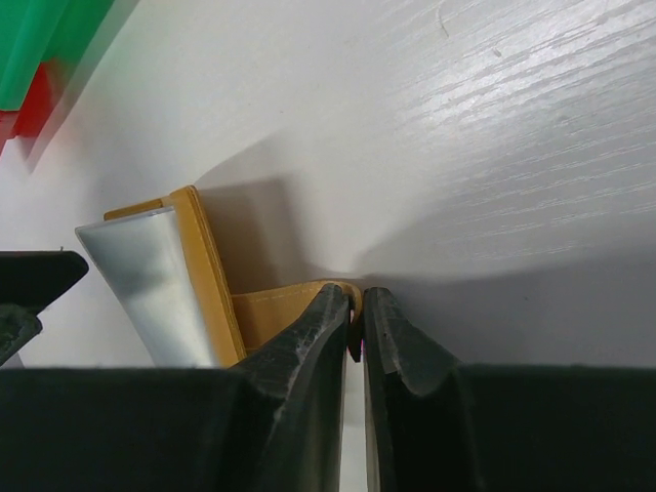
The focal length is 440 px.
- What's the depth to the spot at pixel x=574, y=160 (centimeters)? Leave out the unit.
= 9.9
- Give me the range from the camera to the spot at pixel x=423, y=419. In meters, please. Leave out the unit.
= 0.043
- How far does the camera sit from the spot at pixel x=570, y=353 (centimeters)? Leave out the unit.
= 11.3
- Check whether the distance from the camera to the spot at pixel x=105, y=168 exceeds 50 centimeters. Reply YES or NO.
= NO.
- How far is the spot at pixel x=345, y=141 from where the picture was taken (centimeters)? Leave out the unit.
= 14.4
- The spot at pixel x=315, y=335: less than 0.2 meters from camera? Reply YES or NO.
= YES.
